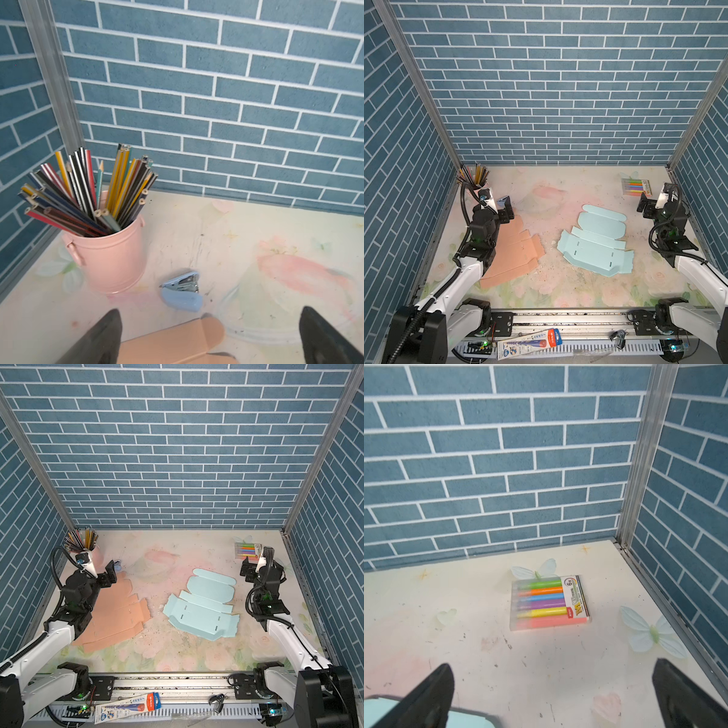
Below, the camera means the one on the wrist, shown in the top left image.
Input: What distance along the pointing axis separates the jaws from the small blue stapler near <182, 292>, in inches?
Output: Roughly 5.9 in.
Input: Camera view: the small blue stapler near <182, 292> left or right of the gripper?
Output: Left.
